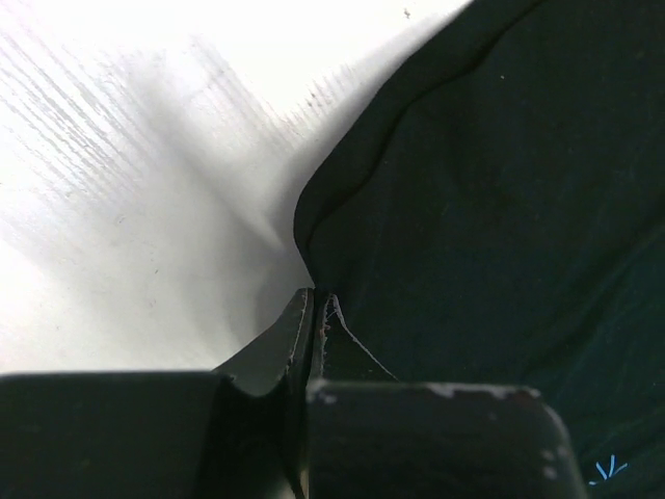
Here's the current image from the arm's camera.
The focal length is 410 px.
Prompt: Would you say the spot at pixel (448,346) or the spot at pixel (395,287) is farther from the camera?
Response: The spot at pixel (448,346)

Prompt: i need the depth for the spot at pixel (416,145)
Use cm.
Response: Around 17.4 cm

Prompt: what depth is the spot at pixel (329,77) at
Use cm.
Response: Around 14.9 cm

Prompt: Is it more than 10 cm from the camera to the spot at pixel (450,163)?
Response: Yes

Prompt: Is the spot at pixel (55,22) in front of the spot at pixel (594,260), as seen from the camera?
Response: Yes

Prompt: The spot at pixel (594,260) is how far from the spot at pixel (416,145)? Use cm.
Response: Around 15.5 cm

